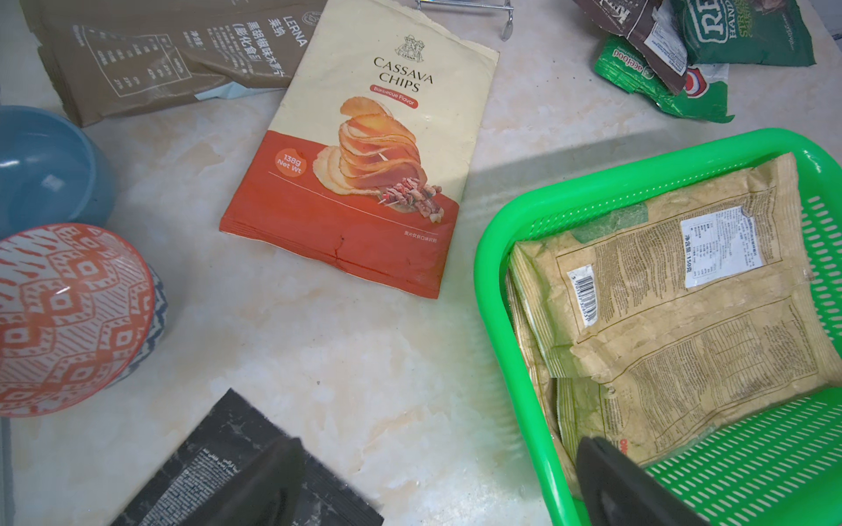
**State whether the cream-and-orange bag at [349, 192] appears left or right of the gripper.
Options: left | right**
left

**Give the straight-line distance between the red-patterned bowl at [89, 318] and the tool tip.
Options: 45 cm | 86 cm | 24 cm | 13 cm**
24 cm

**how far do the fingers have to go forward to get to the cream-and-orange bag
Options: 10 cm | 15 cm | 21 cm**
21 cm

**The cream-and-orange bag: does the gripper go up or down in its camera picture to point straight at it?
Options: up | down**
up

